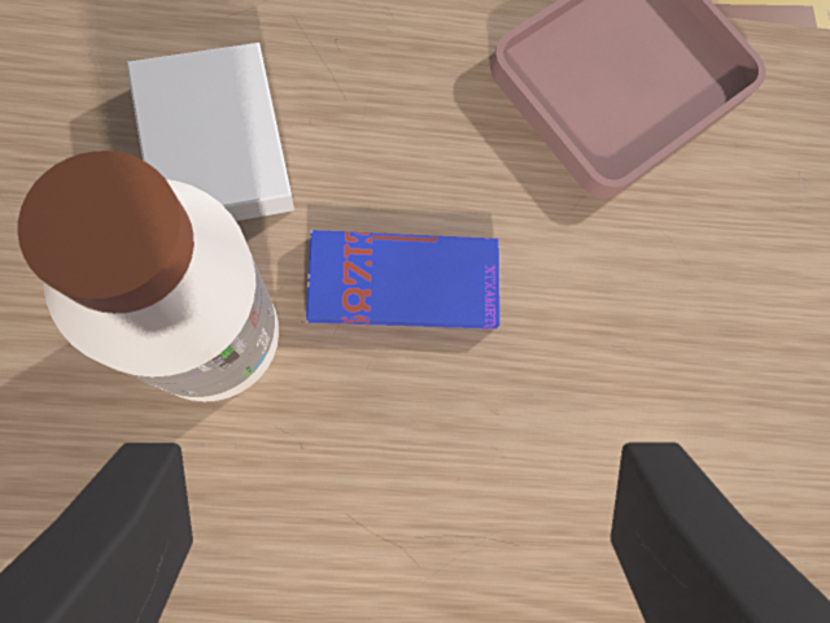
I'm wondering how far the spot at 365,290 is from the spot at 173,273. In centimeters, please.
10.7 centimetres
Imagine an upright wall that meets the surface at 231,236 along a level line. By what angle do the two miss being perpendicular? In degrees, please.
64 deg
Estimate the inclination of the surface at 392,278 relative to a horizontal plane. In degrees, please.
0 deg
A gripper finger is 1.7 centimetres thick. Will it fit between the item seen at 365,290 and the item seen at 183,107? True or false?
false
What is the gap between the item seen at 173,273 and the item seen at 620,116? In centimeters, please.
12.1 centimetres
